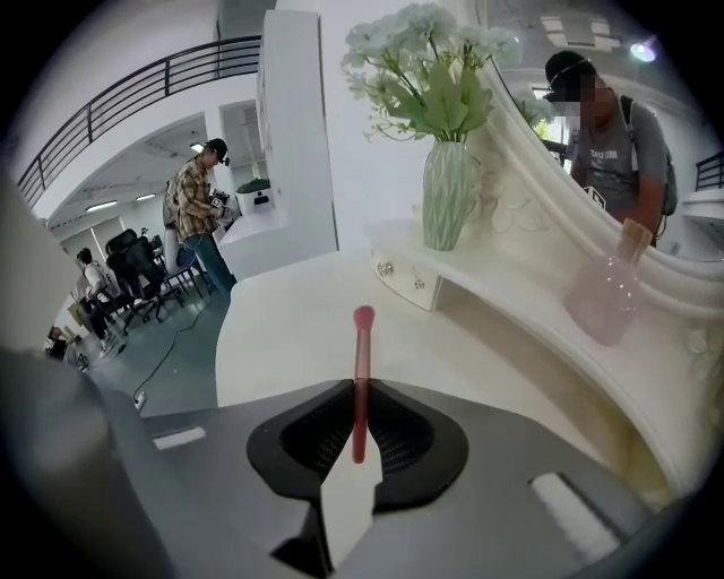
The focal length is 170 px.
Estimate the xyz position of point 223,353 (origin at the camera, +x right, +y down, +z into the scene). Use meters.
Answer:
(-0.209, 0.089, 0.210)

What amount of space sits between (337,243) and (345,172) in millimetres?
428

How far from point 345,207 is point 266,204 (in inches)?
64.48

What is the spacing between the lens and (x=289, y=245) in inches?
34.33

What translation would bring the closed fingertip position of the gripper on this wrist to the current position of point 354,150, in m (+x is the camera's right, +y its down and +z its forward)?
(-0.017, -0.545, 0.377)

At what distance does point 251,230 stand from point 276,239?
0.19 m

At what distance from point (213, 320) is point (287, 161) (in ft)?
5.46

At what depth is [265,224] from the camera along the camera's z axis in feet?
2.91

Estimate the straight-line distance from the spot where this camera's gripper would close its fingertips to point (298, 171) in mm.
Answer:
901

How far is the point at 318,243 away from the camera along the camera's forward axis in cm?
93.6

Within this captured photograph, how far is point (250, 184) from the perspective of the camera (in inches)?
63.59

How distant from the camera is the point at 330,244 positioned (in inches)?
38.14

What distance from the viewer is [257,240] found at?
2.561ft

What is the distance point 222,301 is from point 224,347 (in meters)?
1.99

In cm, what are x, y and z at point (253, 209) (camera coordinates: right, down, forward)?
(-128.3, -101.3, 172.2)

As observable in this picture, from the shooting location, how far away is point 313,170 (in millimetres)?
699

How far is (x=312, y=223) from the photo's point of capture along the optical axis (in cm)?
85.5

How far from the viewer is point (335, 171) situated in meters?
0.68

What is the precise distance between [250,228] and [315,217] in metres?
0.40

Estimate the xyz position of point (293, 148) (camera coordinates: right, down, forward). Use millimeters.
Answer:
(-309, -663, 607)

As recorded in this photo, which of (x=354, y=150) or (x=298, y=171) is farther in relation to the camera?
(x=298, y=171)
